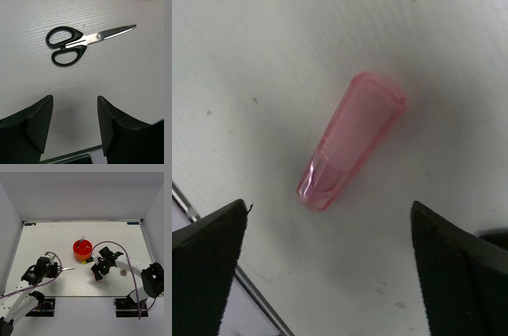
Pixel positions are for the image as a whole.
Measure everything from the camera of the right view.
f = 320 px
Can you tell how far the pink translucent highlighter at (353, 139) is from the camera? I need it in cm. ~15.6 centimetres
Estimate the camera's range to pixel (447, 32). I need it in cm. ~13.2 centimetres
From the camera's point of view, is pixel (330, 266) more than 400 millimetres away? no
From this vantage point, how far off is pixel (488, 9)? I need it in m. ~0.124 metres
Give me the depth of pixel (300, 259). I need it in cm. ~22.2 centimetres
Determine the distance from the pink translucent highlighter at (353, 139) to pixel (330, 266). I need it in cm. ~10.1 centimetres
